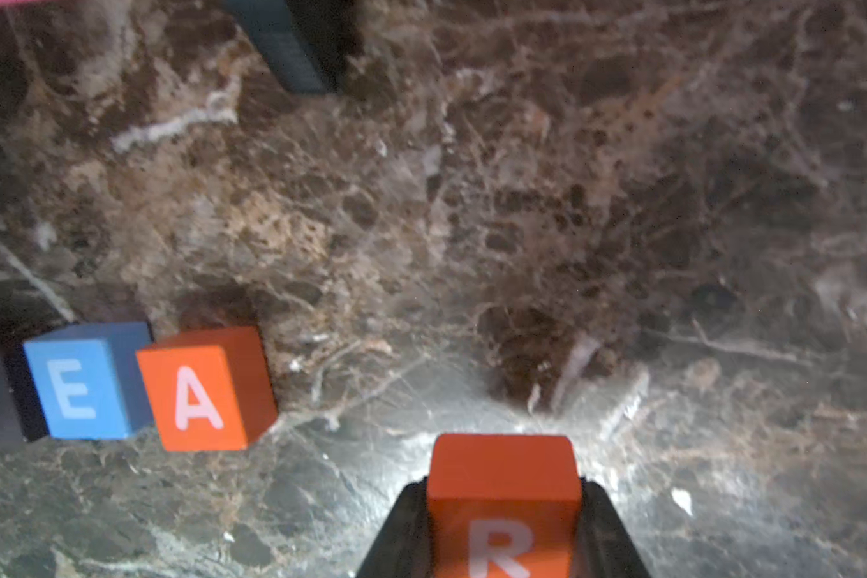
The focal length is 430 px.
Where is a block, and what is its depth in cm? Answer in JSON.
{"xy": [501, 480], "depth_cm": 8.4}
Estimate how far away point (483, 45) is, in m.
0.106
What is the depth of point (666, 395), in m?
0.117
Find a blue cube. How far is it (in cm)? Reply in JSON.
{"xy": [80, 360], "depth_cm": 12.7}
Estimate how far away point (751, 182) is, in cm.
10.4
